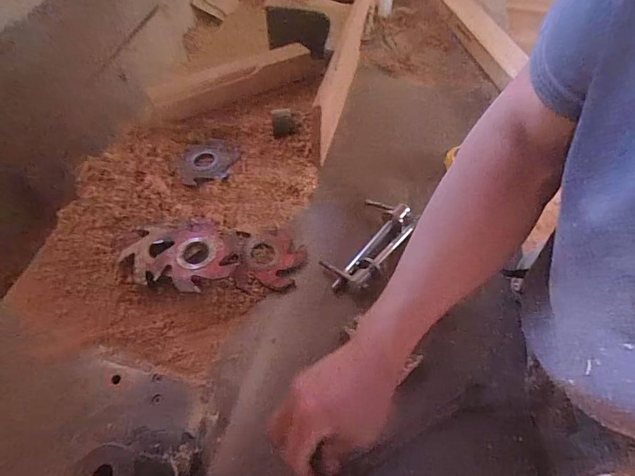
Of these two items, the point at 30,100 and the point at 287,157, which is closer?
the point at 287,157

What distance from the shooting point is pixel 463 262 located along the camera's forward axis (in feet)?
1.133

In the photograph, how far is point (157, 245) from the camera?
1.761 ft

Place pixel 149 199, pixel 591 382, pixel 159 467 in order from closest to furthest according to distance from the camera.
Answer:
pixel 591 382 → pixel 159 467 → pixel 149 199

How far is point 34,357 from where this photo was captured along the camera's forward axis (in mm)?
482

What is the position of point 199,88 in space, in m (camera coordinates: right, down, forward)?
(-0.210, -0.267, 0.709)

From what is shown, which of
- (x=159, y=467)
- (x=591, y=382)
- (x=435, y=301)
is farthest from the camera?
(x=159, y=467)

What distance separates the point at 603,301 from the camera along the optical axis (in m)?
0.267

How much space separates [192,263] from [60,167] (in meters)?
1.088

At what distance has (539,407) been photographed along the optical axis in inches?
16.51

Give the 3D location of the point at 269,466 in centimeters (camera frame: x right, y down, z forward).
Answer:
(-5.1, 24.3, 42.2)

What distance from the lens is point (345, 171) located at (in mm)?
669

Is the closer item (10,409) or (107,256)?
(10,409)

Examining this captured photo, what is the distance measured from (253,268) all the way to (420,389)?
262 mm

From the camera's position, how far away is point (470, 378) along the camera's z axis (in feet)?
1.531

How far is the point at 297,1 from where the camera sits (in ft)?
2.496

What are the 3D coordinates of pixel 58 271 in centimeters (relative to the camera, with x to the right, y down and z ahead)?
(-35.7, 4.7, 54.9)

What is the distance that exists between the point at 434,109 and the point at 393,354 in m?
0.573

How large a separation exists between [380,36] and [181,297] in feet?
2.424

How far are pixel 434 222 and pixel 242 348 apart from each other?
288mm

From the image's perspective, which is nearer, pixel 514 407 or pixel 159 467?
pixel 159 467

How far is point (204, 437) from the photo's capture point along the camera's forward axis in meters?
0.431

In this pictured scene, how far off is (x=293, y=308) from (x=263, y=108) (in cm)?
41.5
